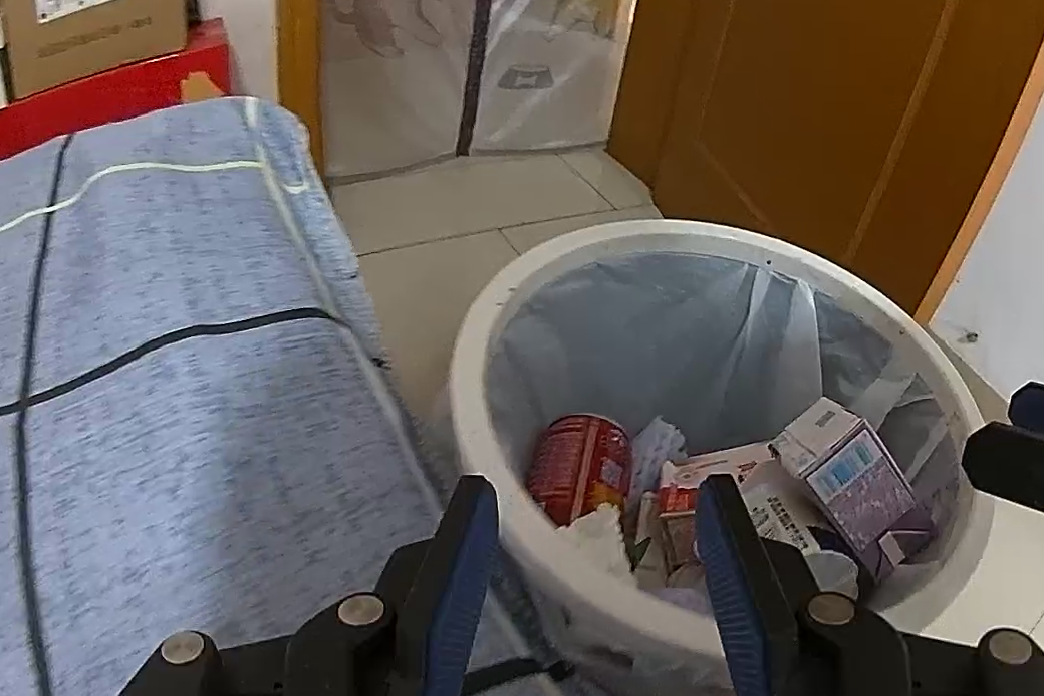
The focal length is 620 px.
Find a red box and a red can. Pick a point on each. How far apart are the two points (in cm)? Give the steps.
Red box: at (193, 73), depth ≈ 59.3 cm
Red can: at (583, 454), depth ≈ 29.4 cm
Offset in the image plane ≈ 62.3 cm
Depth offset = 59.3 − 29.4 = 29.9 cm
Distance = √(offset in the image plane² + depth offset²) = √(62.3² + 29.9²) = 69.1 cm
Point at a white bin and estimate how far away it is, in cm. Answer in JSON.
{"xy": [633, 322], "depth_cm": 33.9}
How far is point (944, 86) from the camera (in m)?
0.602
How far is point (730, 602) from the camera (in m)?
0.089
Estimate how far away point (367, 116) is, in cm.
121.6
